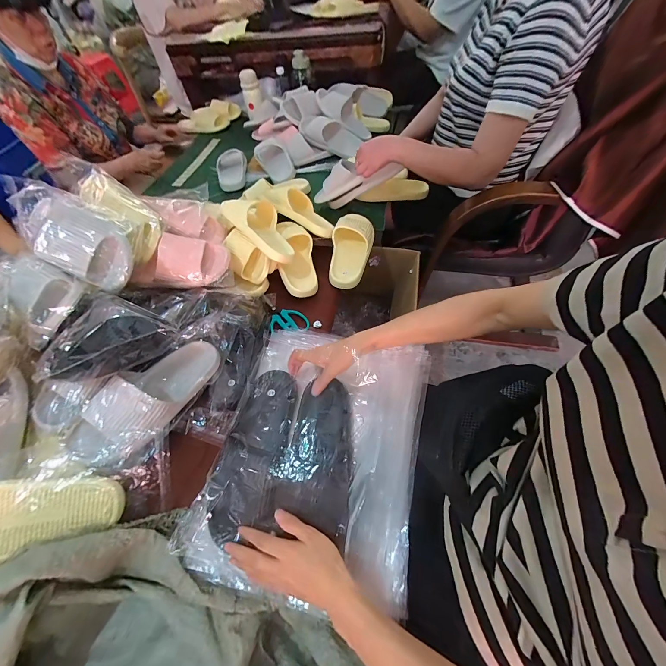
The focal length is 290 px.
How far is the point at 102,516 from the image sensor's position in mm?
418

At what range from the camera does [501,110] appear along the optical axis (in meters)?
0.641

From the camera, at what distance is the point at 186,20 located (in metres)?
1.524

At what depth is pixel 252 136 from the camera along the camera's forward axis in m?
1.315

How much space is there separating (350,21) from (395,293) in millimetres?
1264

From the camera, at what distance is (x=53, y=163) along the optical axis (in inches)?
42.45

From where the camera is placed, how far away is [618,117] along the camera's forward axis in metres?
0.624

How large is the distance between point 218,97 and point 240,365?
157.7 centimetres

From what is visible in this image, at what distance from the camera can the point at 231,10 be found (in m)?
1.538

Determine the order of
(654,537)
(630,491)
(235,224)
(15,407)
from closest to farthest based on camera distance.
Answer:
(654,537) → (630,491) → (15,407) → (235,224)

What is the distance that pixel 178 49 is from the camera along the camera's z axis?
140.8cm

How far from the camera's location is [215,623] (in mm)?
375

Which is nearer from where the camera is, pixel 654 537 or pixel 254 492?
pixel 654 537

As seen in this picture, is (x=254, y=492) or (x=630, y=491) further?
(x=254, y=492)

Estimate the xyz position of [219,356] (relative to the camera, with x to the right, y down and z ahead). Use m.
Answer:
(-0.232, 0.049, 0.586)

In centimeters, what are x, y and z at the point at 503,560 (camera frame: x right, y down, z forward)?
(17.6, 23.5, 29.4)

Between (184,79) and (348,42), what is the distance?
0.899 meters

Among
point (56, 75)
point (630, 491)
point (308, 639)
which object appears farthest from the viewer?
point (56, 75)

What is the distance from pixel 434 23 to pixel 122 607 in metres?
2.110

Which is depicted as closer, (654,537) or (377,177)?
(654,537)

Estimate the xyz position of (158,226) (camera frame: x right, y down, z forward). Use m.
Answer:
(-0.363, -0.222, 0.593)

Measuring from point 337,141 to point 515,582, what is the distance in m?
1.278

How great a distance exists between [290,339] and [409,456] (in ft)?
1.060
